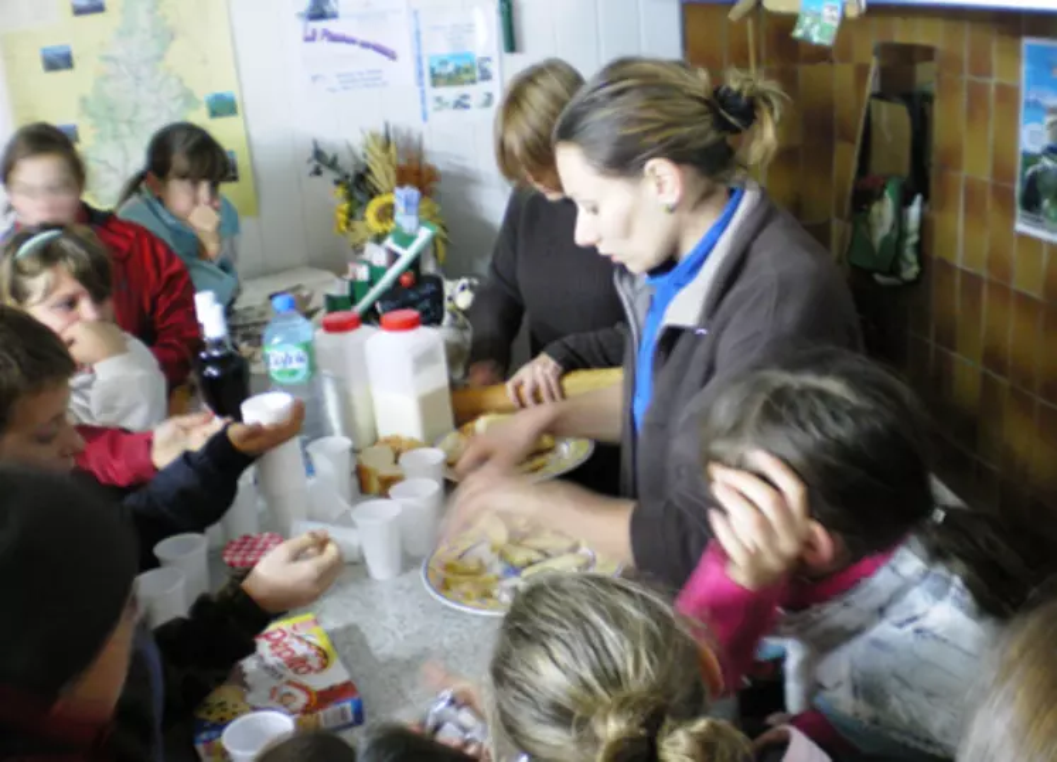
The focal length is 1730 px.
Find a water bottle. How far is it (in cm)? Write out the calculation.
Pixel: (295, 360)
Endpoints: (278, 293), (314, 438)
Apparent size = sqrt((314 - 278)^2 + (438 - 293)^2) = 149 px
Actual size: about 23.8 cm
Depth = focal length * actual size / apparent size = 1730 * 23.8 / 149 = 276.3 cm
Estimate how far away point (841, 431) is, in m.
2.090
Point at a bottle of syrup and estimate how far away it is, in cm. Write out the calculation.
Pixel: (220, 366)
Endpoints: (207, 300), (231, 418)
Apparent size = sqrt((231 - 207)^2 + (418 - 300)^2) = 120 px
Actual size: about 19.3 cm
Depth = focal length * actual size / apparent size = 1730 * 19.3 / 120 = 278.2 cm
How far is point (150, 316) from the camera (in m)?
3.352
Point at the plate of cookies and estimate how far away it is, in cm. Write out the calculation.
Pixel: (503, 564)
Endpoints: (422, 578), (619, 564)
Apparent size = sqrt((619 - 422)^2 + (578 - 564)^2) = 197 px
Actual size: about 27.9 cm
Depth = focal length * actual size / apparent size = 1730 * 27.9 / 197 = 245.0 cm
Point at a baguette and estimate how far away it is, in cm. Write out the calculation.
Pixel: (504, 404)
Endpoints: (452, 407), (623, 374)
Apparent size = sqrt((623 - 452)^2 + (407 - 374)^2) = 174 px
Actual size: about 29.8 cm
Depth = focal length * actual size / apparent size = 1730 * 29.8 / 174 = 296.3 cm
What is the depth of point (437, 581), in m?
2.421
